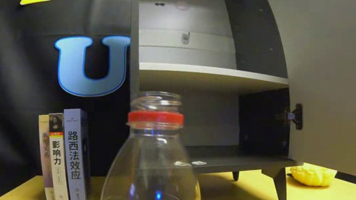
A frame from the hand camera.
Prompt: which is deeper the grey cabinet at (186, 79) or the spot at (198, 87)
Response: spot at (198, 87)

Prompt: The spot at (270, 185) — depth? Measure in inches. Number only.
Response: 23.6

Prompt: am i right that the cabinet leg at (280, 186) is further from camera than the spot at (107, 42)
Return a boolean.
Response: False

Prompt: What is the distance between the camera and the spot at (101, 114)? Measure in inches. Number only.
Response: 30.3

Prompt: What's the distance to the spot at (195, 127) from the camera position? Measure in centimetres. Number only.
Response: 65.5

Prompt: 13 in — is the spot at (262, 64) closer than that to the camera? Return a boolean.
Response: False

